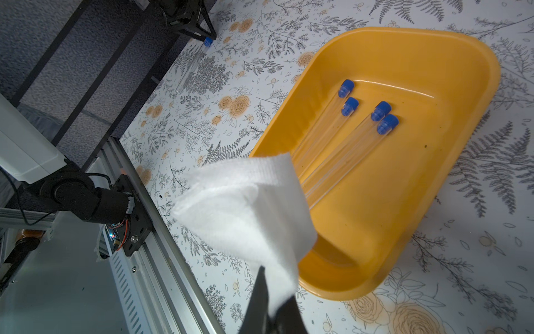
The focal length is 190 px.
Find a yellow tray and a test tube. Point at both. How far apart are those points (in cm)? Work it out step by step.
Yellow tray: at (434, 72), depth ≈ 19.4 cm
Test tube: at (358, 144), depth ≈ 23.2 cm
Difference across the image ≈ 8.9 cm
Depth difference = 23.2 − 19.4 = 3.8 cm
Total distance = √(difference across the image² + depth difference²) = √(8.9² + 3.8²) = 9.7 cm
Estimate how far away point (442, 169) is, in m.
0.14
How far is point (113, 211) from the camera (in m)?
0.36
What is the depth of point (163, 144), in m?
0.43
